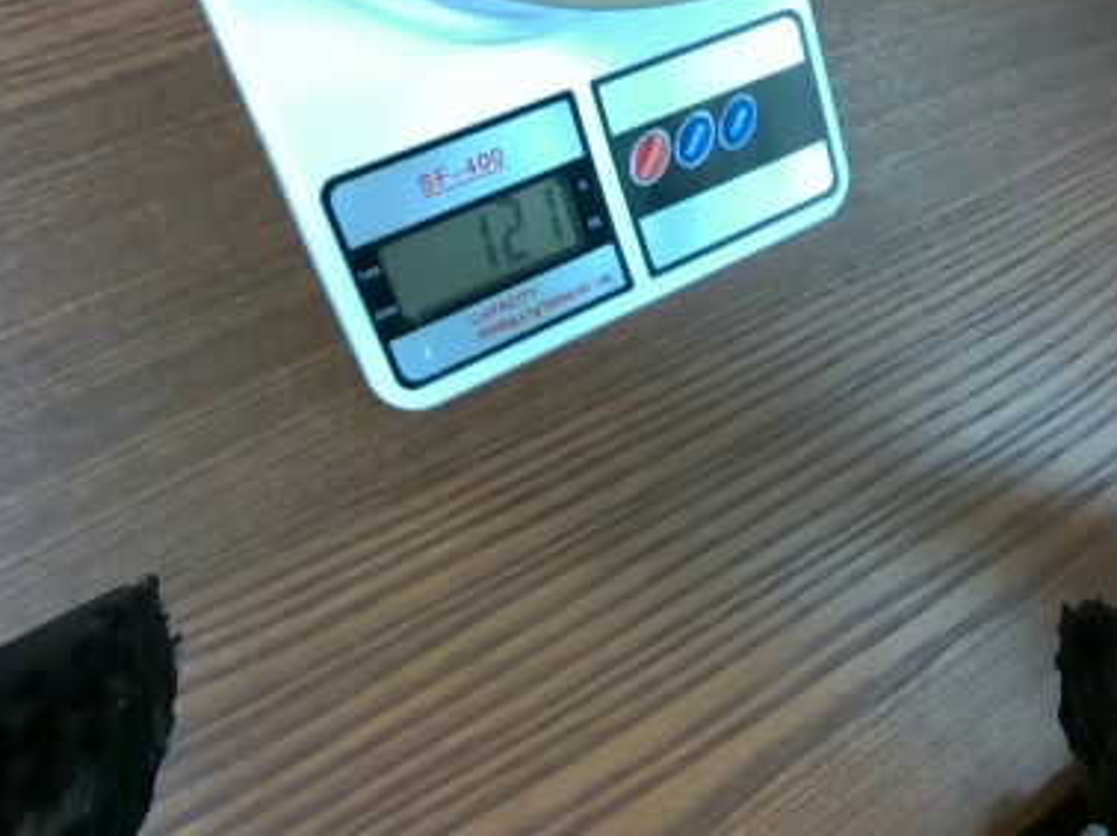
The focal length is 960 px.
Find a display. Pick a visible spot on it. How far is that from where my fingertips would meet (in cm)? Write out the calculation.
Where the fingertips would meet: pixel (632, 645), depth ≈ 9.5 cm
Display: pixel (465, 258), depth ≈ 24.0 cm
Ahead = object depth − fingertip depth = 24.0 − 9.5 = 14.5 cm
Right of the fingertips ≈ -4.3 cm
Down from the fingertips ≈ -4.6 cm
Distance = √(ahead² + right² + down²) = √(14.5² + (-4.3)² + (-4.6)²) = 15.8 cm
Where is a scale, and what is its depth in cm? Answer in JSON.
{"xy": [542, 160], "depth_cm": 24.4}
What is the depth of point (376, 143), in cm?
22.4
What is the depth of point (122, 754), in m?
0.09
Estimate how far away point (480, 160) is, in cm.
23.7
